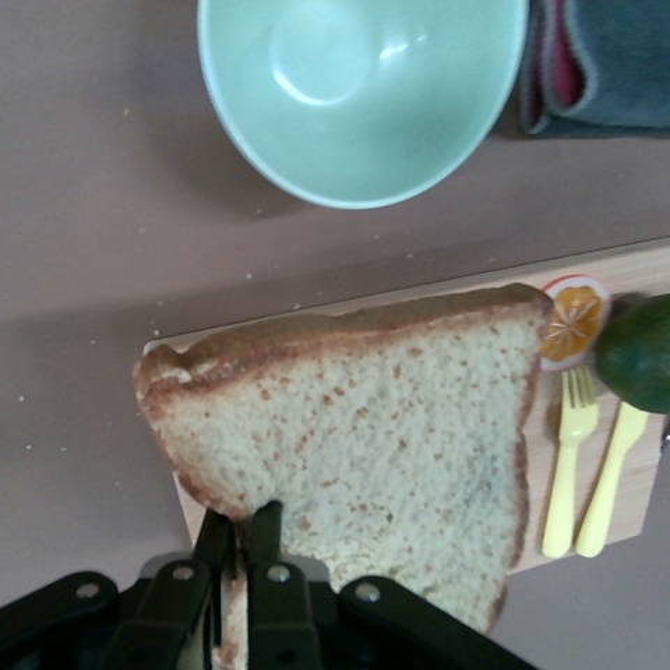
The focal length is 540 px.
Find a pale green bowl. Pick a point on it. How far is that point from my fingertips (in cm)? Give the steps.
Where the fingertips would meet: at (247, 533), depth ≈ 16.4 cm
Pale green bowl: at (355, 101), depth ≈ 23.7 cm
Forward = object depth - fingertip depth = 23.7 - 16.4 = 7.3 cm
Right of the fingertips ≈ 4.3 cm
Down from the fingertips ≈ -16.4 cm
Total distance = sqrt(forward^2 + right^2 + down^2) = sqrt(7.3^2 + 4.3^2 + (-16.4)^2) = 18.5 cm
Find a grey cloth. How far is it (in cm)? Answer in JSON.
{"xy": [649, 56], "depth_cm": 24.5}
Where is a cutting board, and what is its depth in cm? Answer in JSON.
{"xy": [659, 265], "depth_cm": 30.9}
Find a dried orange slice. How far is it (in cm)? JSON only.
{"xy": [581, 299], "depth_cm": 30.0}
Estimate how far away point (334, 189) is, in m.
0.214
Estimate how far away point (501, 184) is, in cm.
28.2
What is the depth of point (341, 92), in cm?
23.5
